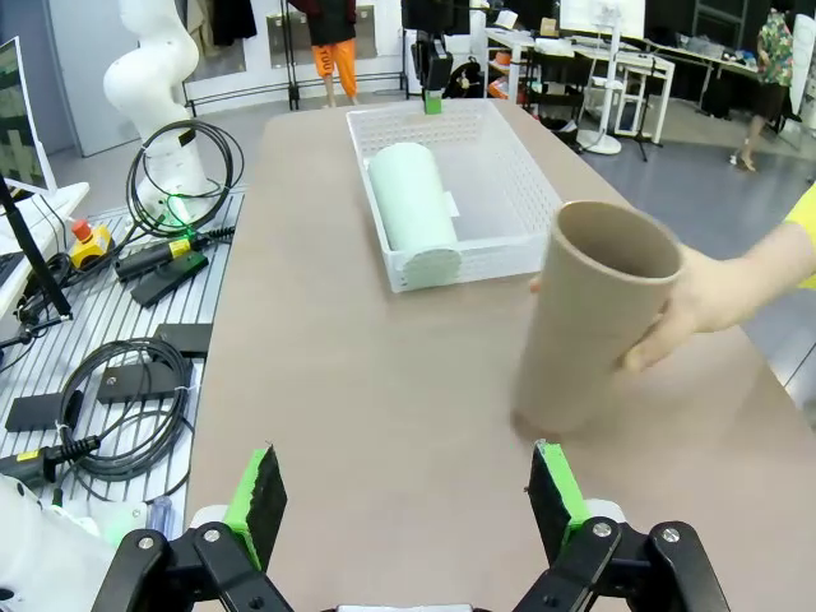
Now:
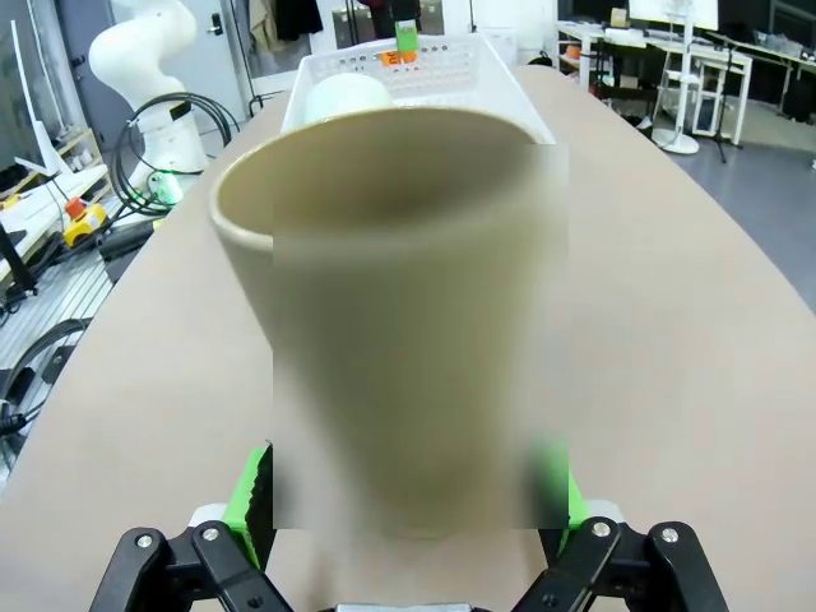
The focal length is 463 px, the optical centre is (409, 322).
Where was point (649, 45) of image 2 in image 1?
[577, 53]
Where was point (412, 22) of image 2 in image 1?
[439, 91]
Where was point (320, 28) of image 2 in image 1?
[254, 33]
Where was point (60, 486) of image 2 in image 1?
hidden
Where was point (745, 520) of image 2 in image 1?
[699, 433]
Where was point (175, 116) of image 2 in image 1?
[183, 143]
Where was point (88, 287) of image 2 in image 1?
[112, 308]
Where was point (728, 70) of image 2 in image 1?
[651, 75]
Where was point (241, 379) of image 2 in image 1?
[385, 380]
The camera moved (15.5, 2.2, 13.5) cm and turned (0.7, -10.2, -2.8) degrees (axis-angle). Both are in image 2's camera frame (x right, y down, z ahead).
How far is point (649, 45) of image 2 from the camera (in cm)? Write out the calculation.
In image 1: (577, 53)
Lens distortion: too large to triangulate
Estimated depth ≈ 217.1 cm
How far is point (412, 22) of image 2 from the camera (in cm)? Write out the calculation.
In image 1: (439, 91)
Lens distortion: too large to triangulate
Estimated depth ≈ 43.1 cm
